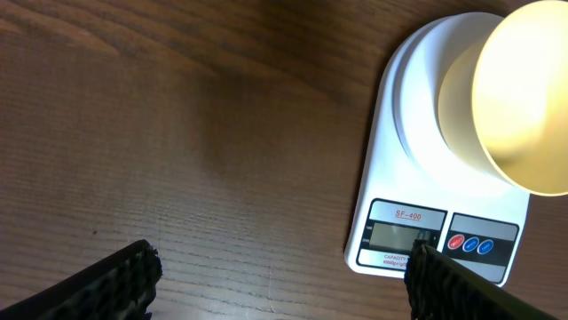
Camera view: the white scale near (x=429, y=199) left or right of the gripper? Tell me briefly. Going by the photo, right.
What's the z-distance of the white scale from the camera? Tell me briefly. 22.9 centimetres or so.
